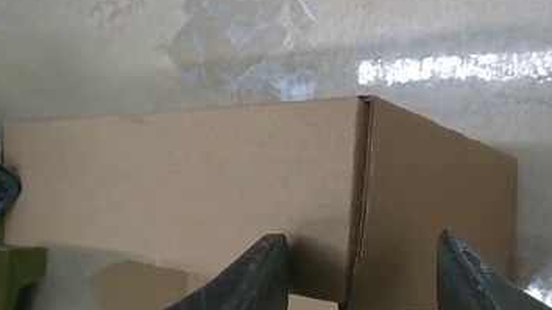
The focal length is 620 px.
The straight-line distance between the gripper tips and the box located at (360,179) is 1.9 cm.
